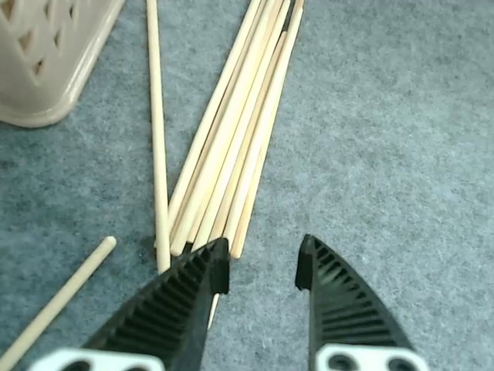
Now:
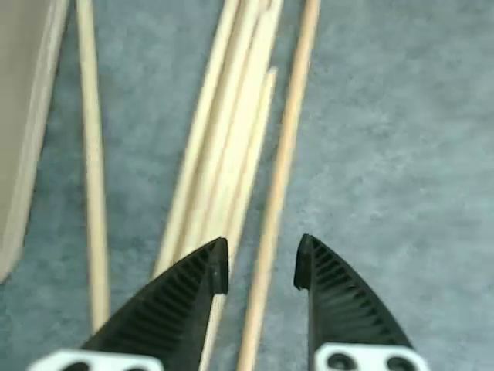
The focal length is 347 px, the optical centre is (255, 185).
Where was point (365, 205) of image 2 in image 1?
[331, 130]
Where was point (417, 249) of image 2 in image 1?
[367, 165]
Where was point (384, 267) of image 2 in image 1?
[344, 172]
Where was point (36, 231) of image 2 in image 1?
[93, 98]
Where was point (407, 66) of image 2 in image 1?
[359, 54]
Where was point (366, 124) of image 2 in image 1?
[332, 81]
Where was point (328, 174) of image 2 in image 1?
[306, 105]
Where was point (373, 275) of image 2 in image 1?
[337, 177]
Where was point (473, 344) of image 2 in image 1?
[410, 239]
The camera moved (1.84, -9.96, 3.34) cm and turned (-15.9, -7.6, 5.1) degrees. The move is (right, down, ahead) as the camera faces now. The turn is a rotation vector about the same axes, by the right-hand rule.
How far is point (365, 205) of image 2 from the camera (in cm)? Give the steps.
Same point in image 1: (331, 130)
Lens distortion: small
With the camera's turn undone = (331, 130) rotated by (15.9, 7.6, -5.1) degrees = (380, 9)
Parallax in y = 9 − 205 = -196 px
Pixels from centre = 9 − 185 = -176 px
Depth = (focal length × move down − pixels from centre × move ahead) / parallax = (347 × (-9.96) − (-176) × 3.34) / (-196) = (-3456.12 − (-587.84)) / (-196) = -2868.28 / (-196) = 14.6 cm
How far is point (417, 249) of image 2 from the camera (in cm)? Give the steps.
Same point in image 1: (367, 165)
Lens distortion: small
With the camera's turn undone = (367, 165) rotated by (15.9, 7.6, -5.1) degrees = (423, 46)
Parallax in y = 46 − 249 = -203 px
Pixels from centre = 46 − 185 = -139 px
Depth = (focal length × move down − pixels from centre × move ahead) / parallax = (347 × (-9.96) − (-139) × 3.34) / (-203) = (-3456.12 − (-464.26)) / (-203) = -2991.86 / (-203) = 14.7 cm
